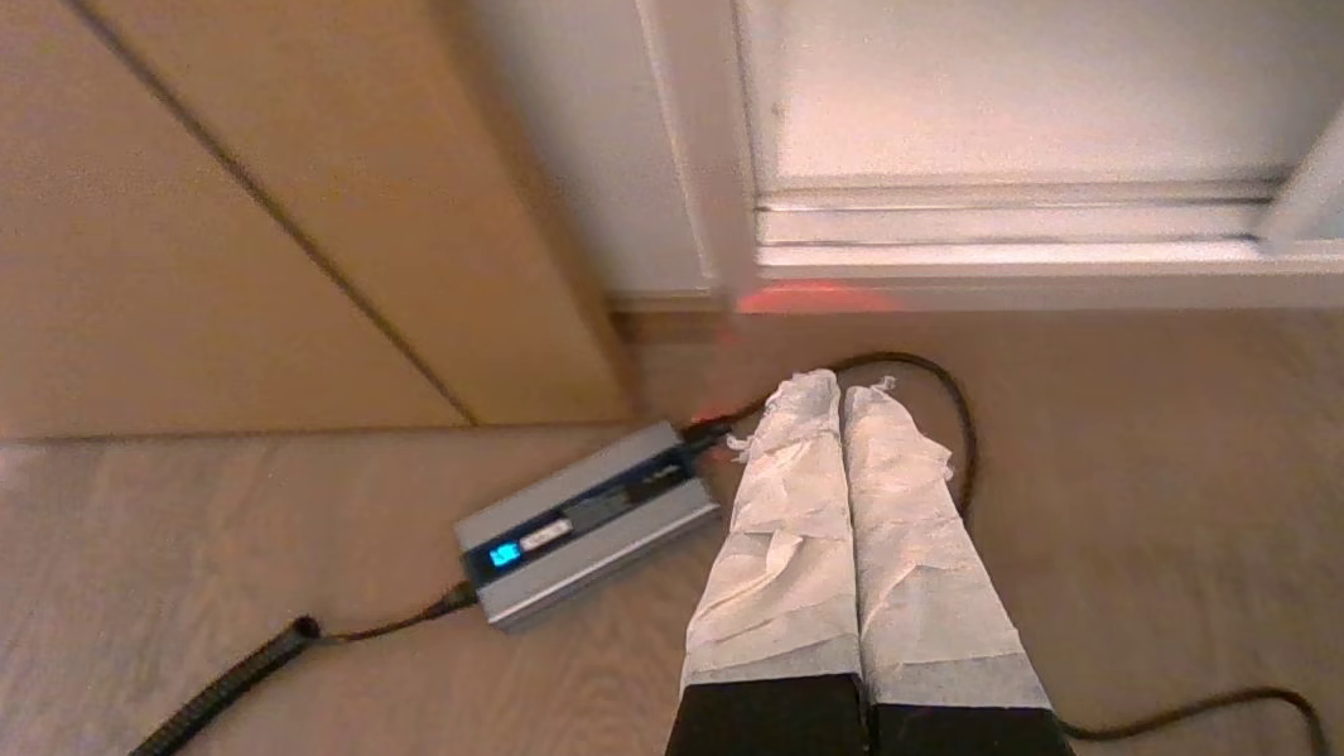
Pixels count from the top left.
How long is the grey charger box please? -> 21.2 cm end to end.
